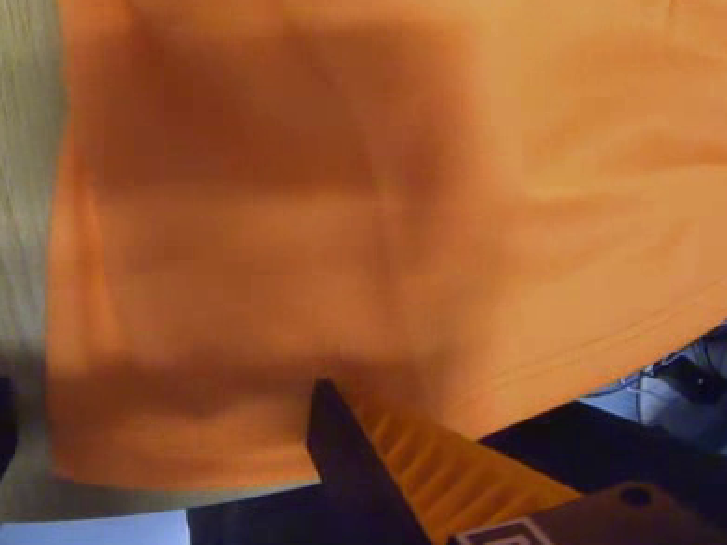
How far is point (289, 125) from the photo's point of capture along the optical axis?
146mm

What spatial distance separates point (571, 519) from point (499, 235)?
9.9 centimetres

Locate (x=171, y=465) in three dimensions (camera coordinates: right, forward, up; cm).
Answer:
(-4.8, 15.3, -6.3)

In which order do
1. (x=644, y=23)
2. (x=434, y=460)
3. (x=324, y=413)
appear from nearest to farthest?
(x=434, y=460) → (x=324, y=413) → (x=644, y=23)

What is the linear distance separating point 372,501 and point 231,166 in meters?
0.096

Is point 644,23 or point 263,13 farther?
point 644,23

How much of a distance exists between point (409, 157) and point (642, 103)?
9.7cm

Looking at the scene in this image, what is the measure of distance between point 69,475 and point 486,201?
0.472 feet

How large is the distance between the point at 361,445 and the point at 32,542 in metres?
1.025

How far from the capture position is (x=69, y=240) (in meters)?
0.134

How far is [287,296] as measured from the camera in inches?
6.05

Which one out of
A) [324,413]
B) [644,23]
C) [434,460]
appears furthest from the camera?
[644,23]

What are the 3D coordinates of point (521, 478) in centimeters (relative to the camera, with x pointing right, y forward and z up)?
(3.7, 11.9, -5.0)

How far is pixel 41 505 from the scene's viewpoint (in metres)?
0.145

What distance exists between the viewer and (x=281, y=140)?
147mm

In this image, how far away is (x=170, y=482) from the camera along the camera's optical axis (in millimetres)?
154

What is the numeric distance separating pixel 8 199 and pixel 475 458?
0.435ft

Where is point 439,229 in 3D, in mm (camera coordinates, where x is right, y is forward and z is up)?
(21, 166, 13)

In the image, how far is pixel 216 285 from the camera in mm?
147

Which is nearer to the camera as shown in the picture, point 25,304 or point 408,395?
point 25,304

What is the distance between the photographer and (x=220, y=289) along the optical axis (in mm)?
147

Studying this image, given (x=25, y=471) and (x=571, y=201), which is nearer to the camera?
(x=25, y=471)

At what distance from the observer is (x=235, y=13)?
13.6 cm
